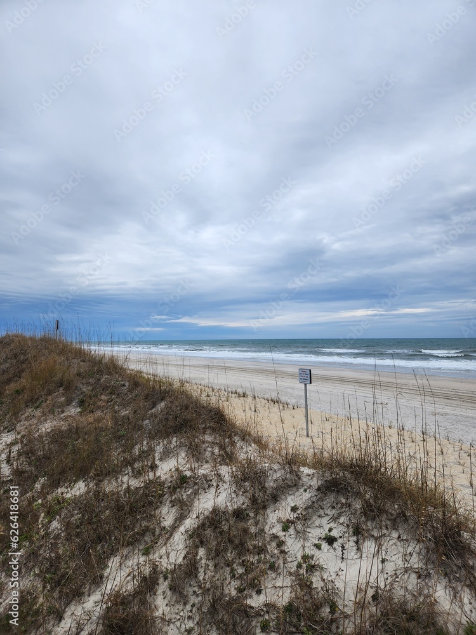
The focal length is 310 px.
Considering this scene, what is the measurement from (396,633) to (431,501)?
121 cm

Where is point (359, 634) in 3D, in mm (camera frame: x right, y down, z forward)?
(983, 2563, 2531)

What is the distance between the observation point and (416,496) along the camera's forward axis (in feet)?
10.7

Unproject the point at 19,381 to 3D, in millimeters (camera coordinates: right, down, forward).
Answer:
(-6409, 1875, 9203)

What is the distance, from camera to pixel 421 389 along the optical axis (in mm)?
14617

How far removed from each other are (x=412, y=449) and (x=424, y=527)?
406 cm

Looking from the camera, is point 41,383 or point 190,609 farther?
point 41,383

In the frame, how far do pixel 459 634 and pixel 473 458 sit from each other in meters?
4.79

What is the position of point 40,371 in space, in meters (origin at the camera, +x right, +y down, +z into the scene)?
(-5.65, 1.54, 8.97)

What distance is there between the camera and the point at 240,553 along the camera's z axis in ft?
11.1

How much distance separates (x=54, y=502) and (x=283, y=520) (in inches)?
140

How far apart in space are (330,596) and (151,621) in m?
1.72

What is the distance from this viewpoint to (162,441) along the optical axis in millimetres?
5602

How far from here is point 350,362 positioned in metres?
28.8

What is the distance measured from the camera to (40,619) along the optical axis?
333cm

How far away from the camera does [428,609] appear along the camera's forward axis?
2.55m

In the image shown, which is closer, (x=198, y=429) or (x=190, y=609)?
(x=190, y=609)

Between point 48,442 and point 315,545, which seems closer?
point 315,545

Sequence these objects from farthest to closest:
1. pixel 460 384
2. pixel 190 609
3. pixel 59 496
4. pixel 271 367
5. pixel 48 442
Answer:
1. pixel 271 367
2. pixel 460 384
3. pixel 48 442
4. pixel 59 496
5. pixel 190 609

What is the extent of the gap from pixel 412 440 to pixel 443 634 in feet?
15.5

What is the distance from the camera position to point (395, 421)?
30.1ft

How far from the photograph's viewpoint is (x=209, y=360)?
32281 mm

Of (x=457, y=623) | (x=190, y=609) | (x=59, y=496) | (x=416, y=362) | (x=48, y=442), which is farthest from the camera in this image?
(x=416, y=362)
